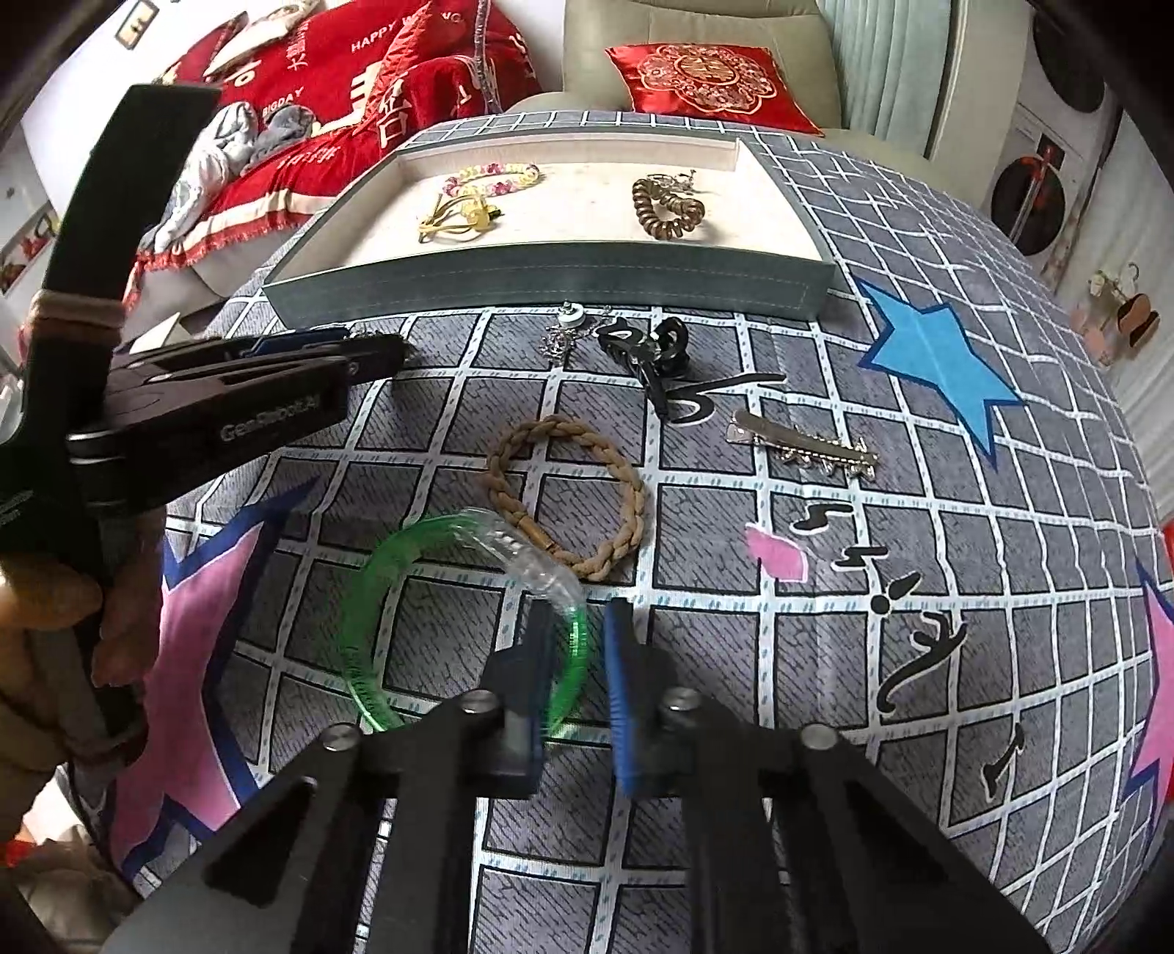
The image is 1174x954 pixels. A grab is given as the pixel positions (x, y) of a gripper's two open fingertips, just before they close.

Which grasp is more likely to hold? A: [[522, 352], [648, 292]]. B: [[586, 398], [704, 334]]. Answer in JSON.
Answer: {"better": "B", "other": "misses"}

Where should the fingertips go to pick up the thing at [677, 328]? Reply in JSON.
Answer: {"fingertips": [[604, 386], [695, 345]]}

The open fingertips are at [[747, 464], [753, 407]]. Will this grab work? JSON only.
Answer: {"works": true}

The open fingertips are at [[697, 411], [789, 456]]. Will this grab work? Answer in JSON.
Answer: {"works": false, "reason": "slips"}

